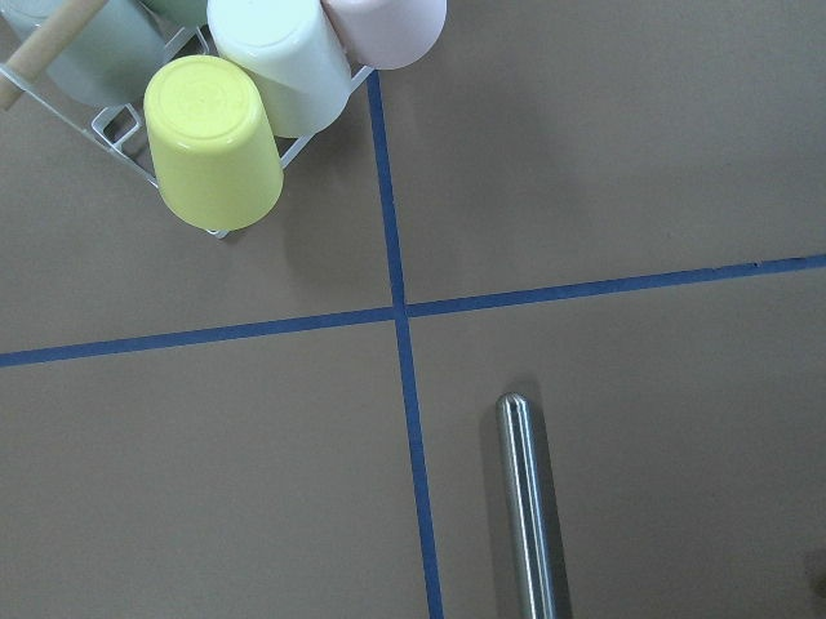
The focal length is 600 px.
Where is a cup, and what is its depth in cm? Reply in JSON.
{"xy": [220, 173], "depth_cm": 31.6}
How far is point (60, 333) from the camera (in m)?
0.449
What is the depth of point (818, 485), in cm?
42.5
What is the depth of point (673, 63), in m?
0.458
